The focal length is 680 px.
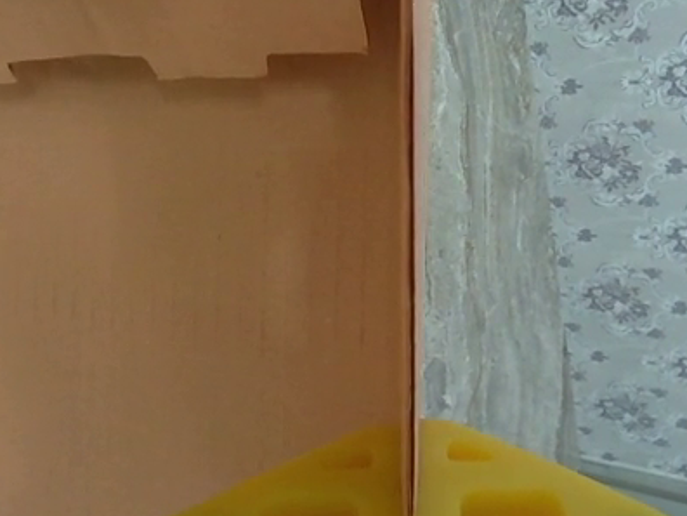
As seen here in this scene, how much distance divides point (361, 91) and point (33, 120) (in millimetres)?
64

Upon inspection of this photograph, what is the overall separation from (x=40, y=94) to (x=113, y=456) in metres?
0.071

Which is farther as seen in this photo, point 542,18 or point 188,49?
point 542,18

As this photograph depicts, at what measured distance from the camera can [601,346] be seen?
1.773ft

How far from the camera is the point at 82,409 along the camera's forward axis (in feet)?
0.453

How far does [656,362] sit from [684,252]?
106mm

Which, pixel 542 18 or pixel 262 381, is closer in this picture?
pixel 262 381

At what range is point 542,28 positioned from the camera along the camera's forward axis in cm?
42.4

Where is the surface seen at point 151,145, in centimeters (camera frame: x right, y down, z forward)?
(-3.7, -2.2, 13.2)

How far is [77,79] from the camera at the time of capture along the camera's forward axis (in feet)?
0.434

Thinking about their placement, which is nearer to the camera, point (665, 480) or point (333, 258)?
point (333, 258)

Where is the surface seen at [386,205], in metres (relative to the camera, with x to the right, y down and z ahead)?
(0.008, -0.010, 0.127)

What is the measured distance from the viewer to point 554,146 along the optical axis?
1.529 ft

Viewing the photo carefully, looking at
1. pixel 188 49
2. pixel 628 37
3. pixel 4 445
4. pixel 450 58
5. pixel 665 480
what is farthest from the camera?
pixel 665 480

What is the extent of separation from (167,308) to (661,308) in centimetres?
45.0

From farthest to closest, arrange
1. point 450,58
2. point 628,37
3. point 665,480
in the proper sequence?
point 665,480 > point 628,37 > point 450,58

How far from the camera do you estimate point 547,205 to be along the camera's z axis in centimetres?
45.6

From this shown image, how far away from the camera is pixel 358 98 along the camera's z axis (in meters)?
0.126

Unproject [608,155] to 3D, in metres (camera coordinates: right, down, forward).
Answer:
(0.182, -0.070, 0.449)

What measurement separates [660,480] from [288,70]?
22.91 inches

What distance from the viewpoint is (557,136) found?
46.0 centimetres

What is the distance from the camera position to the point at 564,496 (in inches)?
2.78

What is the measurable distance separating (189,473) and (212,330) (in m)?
0.027
